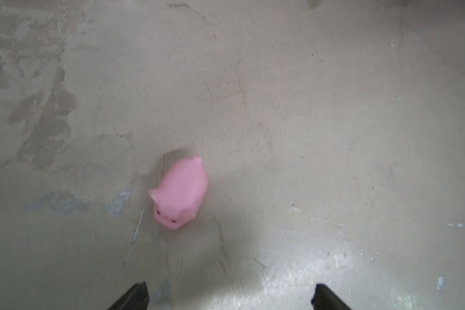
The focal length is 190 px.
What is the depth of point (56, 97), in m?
0.15
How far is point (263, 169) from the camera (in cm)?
15.8
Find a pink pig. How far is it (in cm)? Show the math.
Position in the image: (177, 196)
Edge pixels: (156, 219), (204, 169)
Span in the image = sqrt((204 - 156)^2 + (219 - 169)^2) = 69 px
True span: about 4.4 cm
Distance = focal length * true span / span in the image = 190 * 4.4 / 69 = 12.1 cm
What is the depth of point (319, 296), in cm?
8.7
